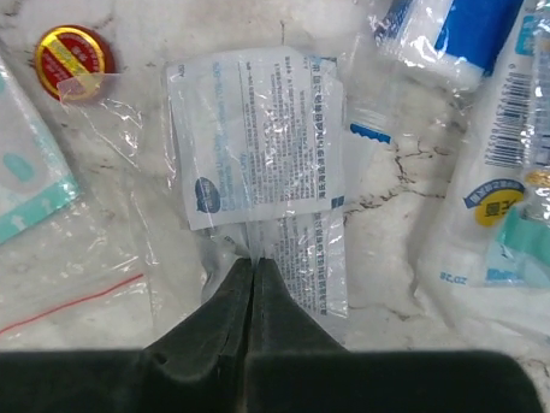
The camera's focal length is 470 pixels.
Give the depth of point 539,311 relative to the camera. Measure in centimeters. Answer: Around 15.5 centimeters.
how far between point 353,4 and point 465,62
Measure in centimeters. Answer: It comes to 4.4 centimeters.
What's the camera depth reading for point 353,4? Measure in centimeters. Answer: Estimated at 15.2 centimeters.
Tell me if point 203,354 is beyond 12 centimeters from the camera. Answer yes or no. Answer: no
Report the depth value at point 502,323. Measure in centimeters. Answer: Estimated at 16.0 centimeters.
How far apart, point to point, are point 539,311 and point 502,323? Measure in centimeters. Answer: It's about 1.2 centimeters.
